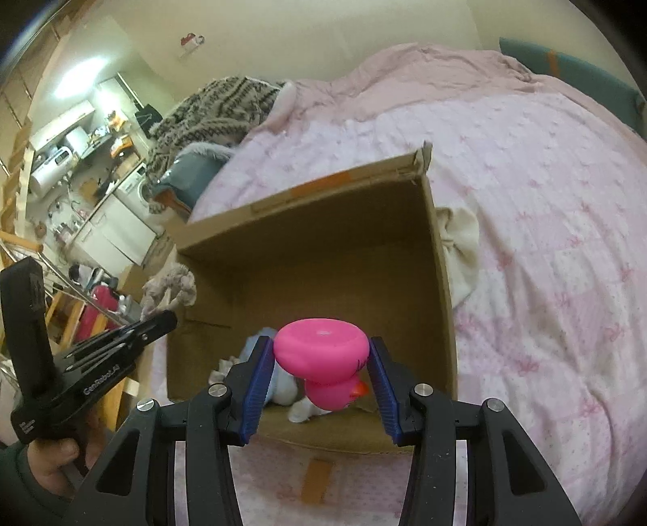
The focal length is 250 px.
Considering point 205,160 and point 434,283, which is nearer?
point 434,283

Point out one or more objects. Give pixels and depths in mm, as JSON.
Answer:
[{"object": "smooth rounded pink rubber duck", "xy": [324, 356], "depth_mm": 100}]

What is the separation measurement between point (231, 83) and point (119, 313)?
60.54 inches

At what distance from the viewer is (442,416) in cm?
6.3

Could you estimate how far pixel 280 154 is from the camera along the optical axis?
66.2 cm

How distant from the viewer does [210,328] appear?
30.5cm

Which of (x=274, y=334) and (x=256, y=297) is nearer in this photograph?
(x=274, y=334)

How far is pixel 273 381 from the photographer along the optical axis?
24.3 cm

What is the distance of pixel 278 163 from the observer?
0.618 meters

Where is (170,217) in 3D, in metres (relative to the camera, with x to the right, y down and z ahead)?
(-0.558, -0.234, 0.782)

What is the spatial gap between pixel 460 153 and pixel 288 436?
0.519 metres

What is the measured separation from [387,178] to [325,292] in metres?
0.152

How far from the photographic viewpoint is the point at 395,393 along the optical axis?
7.9 centimetres

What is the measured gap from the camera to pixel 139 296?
178.5 centimetres

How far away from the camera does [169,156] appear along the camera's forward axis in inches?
23.61

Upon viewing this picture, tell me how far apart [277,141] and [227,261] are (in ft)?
2.017

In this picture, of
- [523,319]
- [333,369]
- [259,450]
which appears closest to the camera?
[333,369]

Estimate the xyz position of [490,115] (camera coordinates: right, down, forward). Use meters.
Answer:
(0.452, -0.439, 0.437)
